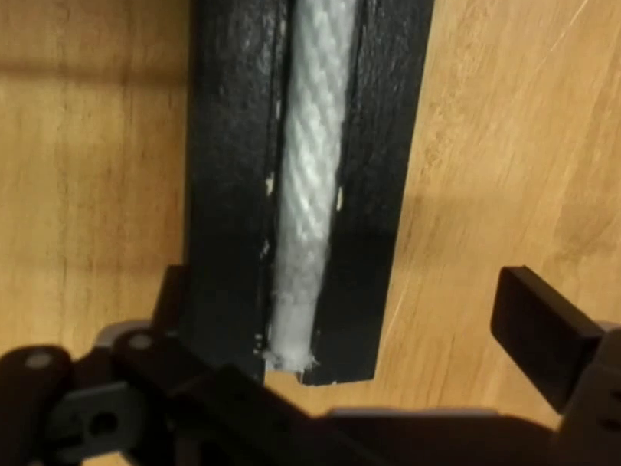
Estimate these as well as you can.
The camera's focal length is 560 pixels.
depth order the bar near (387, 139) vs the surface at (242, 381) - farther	bar near (387, 139)
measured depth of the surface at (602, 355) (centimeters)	12
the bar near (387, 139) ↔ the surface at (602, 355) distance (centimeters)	8
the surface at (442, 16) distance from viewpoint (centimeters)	23
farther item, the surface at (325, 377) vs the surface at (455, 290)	surface at (455, 290)
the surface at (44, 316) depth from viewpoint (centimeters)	21
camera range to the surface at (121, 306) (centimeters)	22
